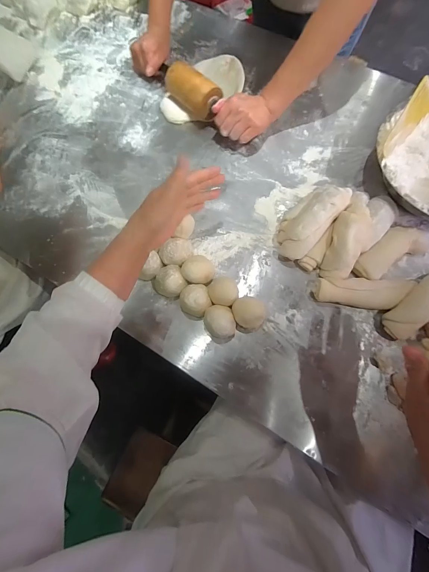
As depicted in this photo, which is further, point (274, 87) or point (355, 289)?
point (274, 87)

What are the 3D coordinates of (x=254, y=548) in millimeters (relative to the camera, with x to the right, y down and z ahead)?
(41, 268, 282)

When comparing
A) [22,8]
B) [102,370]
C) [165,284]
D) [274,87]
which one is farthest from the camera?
[102,370]

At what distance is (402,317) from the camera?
0.47 metres

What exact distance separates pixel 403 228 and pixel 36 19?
1.03m

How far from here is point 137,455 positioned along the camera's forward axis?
24.92 inches

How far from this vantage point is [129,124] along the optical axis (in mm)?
642

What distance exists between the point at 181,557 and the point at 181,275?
0.36 meters

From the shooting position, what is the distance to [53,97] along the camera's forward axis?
2.217ft

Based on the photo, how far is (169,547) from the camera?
0.848 feet

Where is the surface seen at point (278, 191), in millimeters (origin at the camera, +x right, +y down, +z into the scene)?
(131, -195, 572)

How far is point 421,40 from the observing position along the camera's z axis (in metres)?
1.78

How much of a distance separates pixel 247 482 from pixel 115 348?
0.99 m

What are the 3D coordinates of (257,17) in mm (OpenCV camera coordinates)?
(125, -783, 808)

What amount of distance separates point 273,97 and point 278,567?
70.9 cm

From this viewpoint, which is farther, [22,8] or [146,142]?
[22,8]

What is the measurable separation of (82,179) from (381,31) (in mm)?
2374

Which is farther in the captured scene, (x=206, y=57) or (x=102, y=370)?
(x=102, y=370)

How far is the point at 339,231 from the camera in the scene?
47.8 cm

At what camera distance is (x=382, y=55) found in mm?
1754

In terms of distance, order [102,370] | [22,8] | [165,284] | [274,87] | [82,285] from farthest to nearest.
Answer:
[102,370] → [22,8] → [274,87] → [165,284] → [82,285]

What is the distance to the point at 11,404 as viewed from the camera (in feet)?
0.91

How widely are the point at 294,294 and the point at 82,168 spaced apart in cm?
52.9
